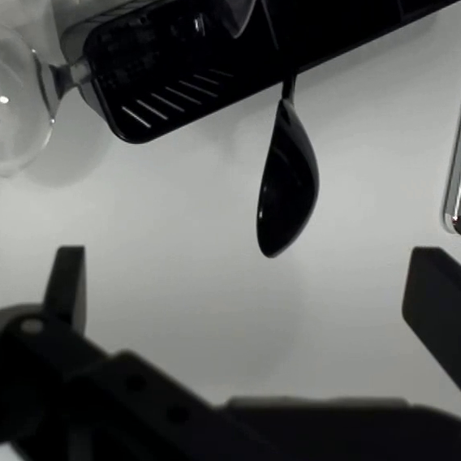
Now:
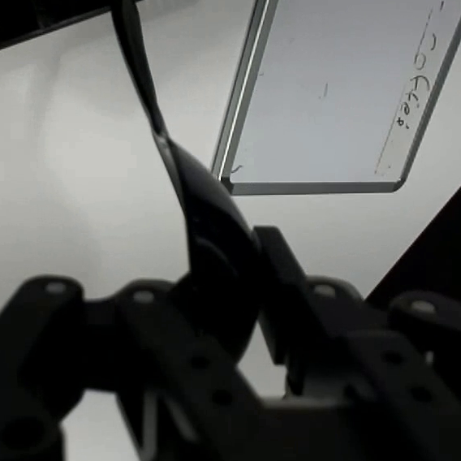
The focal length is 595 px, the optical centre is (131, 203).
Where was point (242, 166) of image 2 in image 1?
out of view
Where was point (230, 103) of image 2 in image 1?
[459, 131]
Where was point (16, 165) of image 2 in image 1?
[231, 215]
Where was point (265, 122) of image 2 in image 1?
out of view
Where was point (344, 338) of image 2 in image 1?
on the gripper
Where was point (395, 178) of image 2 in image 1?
out of view
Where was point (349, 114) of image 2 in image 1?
out of view
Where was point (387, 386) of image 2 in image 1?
on the gripper
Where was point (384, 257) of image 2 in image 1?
out of view
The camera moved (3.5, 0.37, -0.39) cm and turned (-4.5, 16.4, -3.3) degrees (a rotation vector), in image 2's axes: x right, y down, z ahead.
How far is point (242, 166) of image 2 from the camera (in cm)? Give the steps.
Match in image 1: out of view, so can't triangulate
Depth ≈ 59.4 cm
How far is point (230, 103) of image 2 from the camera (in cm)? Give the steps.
Match in image 1: (459, 131)
Lens distortion: small
Without the rotation = (459, 131) rotated by (4.5, -16.4, 3.3) degrees = (269, 106)
Disparity in x = 269 - 230 = 39 px
Pixels from centre = 269 - 131 = 138 px
Depth = (focal length · move right - pixels from centre · move ahead) / disparity = (595 · 3.5 - 138 · (-0.39)) / 39 = (2082.5 - (-53.82)) / 39 = 2136.32 / 39 = 54.8 cm
